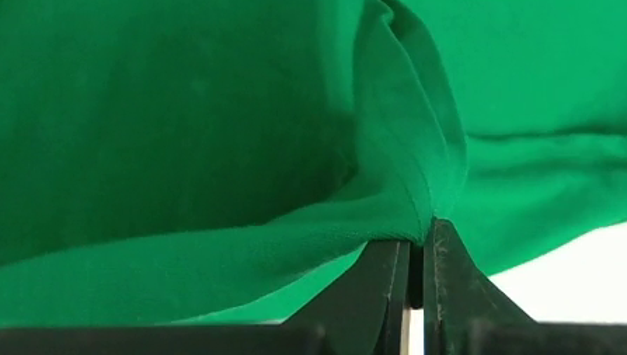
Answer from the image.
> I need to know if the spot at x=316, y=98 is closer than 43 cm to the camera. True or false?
true
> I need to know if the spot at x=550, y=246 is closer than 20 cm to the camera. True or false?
false
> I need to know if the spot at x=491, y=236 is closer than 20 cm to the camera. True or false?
false
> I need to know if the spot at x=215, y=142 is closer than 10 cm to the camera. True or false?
false
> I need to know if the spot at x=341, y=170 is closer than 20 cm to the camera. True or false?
false
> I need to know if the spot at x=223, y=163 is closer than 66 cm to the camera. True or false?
true
